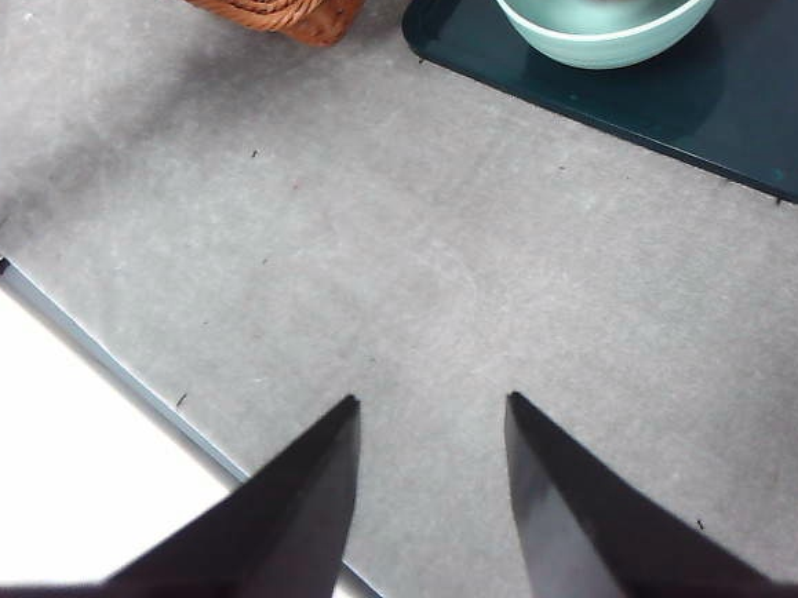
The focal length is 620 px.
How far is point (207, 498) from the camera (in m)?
0.332
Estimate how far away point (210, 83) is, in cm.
43.8
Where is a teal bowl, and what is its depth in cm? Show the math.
Pixel: (567, 39)
Edge pixels: (498, 2), (713, 2)
Span in the image = 713 - 498 = 215 px
Real span ≈ 9.8 cm
Depth = focal length * real span / span in the image = 620 * 9.8 / 215 = 28.3 cm
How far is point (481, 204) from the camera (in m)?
0.340
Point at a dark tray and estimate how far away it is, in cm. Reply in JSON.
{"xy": [751, 101], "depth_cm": 30.9}
